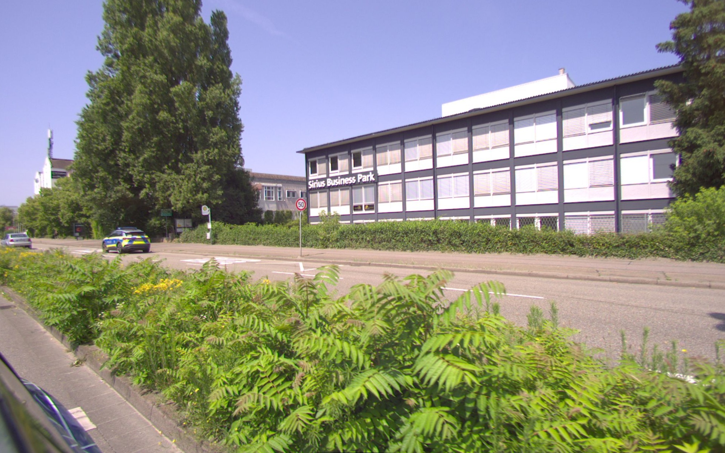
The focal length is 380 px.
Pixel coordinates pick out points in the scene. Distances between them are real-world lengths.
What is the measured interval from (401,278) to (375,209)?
84.7 feet

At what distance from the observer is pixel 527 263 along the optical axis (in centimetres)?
1303

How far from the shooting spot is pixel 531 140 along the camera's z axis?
90.1ft

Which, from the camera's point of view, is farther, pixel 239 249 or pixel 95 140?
pixel 95 140

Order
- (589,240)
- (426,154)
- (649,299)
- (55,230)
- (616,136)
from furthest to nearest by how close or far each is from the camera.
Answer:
(55,230) → (426,154) → (616,136) → (589,240) → (649,299)

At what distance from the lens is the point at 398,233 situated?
64.3 feet

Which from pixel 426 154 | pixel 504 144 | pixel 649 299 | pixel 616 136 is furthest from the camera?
pixel 426 154

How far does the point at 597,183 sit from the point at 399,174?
1560cm

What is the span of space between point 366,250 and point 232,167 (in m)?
23.5

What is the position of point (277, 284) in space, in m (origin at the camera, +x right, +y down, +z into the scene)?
(-2.18, 1.58, 10.34)

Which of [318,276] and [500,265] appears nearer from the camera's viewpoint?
[318,276]

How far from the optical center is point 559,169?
85.6ft

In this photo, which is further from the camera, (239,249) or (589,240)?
(239,249)

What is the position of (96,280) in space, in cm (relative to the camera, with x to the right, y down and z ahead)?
(-471, 96, 681)

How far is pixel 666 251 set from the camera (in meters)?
12.7

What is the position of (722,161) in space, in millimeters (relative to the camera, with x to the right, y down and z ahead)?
(14597, -2481, 15032)

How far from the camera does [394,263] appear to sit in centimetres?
1452

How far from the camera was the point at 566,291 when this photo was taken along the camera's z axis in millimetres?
8496

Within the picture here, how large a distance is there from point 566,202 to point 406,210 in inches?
514

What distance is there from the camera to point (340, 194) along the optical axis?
131 feet

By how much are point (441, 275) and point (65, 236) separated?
74.8 metres

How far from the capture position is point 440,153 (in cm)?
3221

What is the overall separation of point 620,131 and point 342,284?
2319cm
